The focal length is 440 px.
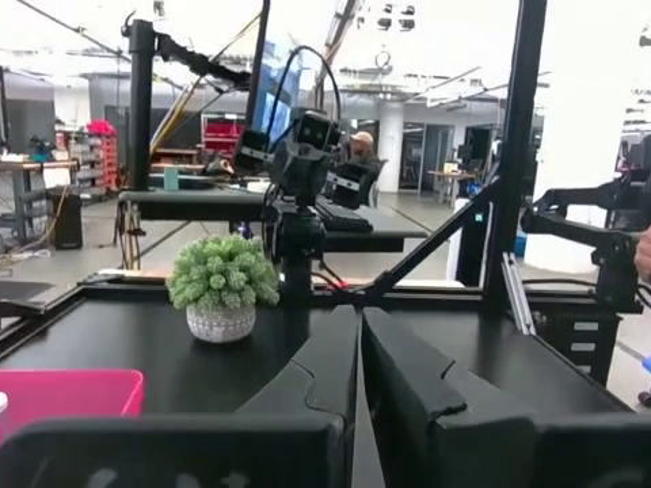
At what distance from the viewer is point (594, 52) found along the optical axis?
11.049ft

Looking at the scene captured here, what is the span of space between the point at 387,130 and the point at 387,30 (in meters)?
0.916

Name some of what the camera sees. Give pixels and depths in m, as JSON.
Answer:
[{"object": "small pot", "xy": [221, 277], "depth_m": 0.579}, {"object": "red bin", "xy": [31, 391], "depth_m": 0.384}]

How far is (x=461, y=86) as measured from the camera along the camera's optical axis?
425.0 centimetres

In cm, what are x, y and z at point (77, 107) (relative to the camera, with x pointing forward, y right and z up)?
(442.5, -252.9, 139.0)

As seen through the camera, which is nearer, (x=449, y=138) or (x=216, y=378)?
(x=216, y=378)

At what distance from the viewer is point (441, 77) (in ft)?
13.859

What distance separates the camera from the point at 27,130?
4230mm

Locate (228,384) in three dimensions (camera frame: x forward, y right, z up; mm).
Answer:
(487, -109, -157)

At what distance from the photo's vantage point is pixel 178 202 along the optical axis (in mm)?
1124

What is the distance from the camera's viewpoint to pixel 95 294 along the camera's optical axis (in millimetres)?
724

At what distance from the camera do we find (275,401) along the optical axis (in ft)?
0.202

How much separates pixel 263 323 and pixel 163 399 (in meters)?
0.217

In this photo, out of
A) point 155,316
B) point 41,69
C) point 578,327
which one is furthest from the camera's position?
point 41,69

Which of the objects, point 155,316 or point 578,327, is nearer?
point 155,316

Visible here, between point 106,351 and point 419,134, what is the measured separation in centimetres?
420.8

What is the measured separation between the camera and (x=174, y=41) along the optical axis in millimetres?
1197

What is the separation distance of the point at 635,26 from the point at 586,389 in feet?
12.720
